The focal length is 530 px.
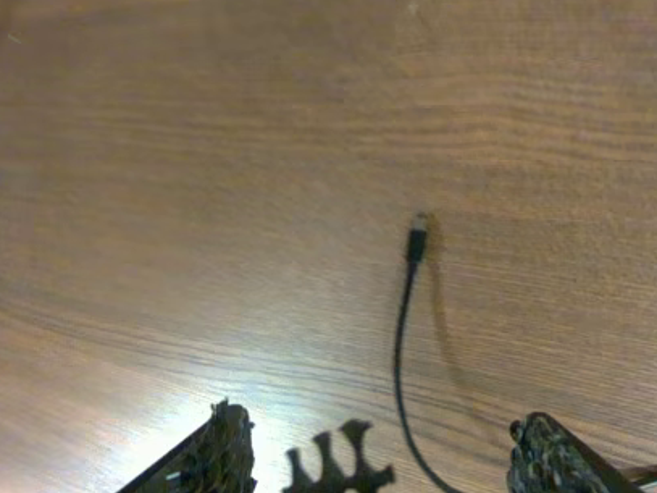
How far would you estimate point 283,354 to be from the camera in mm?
357

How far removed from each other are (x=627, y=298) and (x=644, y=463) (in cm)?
8.2

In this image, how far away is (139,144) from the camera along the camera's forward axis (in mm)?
417

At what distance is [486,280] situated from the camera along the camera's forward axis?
27.7cm

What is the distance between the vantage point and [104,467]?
473mm

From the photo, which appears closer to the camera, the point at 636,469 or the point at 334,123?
the point at 636,469

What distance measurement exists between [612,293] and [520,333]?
0.168ft

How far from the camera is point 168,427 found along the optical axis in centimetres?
42.4

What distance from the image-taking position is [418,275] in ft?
0.98

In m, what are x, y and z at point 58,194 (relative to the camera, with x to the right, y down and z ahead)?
(-0.228, -0.044, 0.476)

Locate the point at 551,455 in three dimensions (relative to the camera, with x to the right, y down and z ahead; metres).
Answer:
(0.034, 0.032, 0.076)

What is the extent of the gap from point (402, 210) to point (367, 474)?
16.7cm

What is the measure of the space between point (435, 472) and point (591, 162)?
19.6cm

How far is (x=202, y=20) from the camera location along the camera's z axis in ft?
1.22

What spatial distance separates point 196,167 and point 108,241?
0.372 ft

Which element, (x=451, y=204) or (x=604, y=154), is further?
(x=451, y=204)

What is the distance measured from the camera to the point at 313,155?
33.1cm

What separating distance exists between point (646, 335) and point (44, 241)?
1.572ft

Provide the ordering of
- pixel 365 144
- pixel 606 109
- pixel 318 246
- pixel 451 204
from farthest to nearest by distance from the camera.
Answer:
pixel 318 246 > pixel 365 144 > pixel 451 204 > pixel 606 109

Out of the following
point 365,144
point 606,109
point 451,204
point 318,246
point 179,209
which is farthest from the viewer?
point 179,209

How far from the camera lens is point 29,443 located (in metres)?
0.53

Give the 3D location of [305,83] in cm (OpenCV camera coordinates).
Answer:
(-1.3, -10.2, 33.1)
